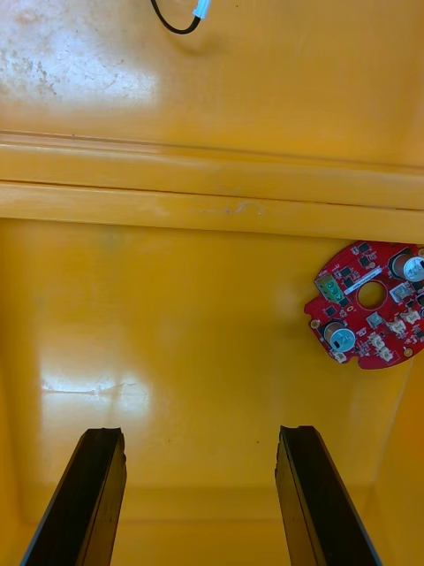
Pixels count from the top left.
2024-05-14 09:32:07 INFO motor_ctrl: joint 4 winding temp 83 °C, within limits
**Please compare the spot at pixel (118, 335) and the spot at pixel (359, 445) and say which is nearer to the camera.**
The spot at pixel (118, 335).

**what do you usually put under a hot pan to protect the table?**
a trivet

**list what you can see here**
circuit board, bins, cable end, two gripper fingers

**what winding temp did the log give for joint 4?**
83 °C

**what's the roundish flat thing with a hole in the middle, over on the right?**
It's a printed circuit board with components on it.

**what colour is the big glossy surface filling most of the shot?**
It's a yellow-orange colour.

